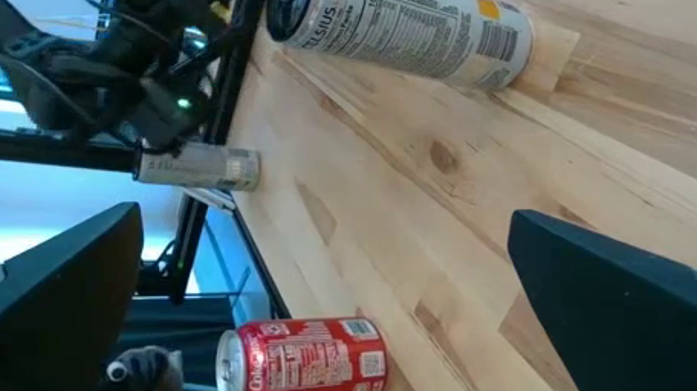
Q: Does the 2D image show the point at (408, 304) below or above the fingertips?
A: The point at (408, 304) appears below the fingertips in the 2D image.
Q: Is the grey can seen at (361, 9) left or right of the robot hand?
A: In this image, the grey can seen at (361, 9) sits on the gripper's right.
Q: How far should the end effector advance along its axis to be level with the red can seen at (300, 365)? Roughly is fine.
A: In the pointing direction, the distance still to close between the jaws and the red can seen at (300, 365) is 18 centimeters.
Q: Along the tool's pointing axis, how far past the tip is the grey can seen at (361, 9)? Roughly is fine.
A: Projected onto the approach axis, the distance from the fingertips to the grey can seen at (361, 9) comes to 16 centimeters.
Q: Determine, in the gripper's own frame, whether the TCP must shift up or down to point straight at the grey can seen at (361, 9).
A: For pointing at the grey can seen at (361, 9), the required vertical shift in the tool frame is up.
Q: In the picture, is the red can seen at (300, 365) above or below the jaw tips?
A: In the picture, the red can seen at (300, 365) is below the jaw tips.
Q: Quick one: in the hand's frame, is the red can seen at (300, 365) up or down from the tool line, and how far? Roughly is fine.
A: The up/down move of the end effector in its own frame that lines it up with the red can seen at (300, 365) is 21 centimeters down.
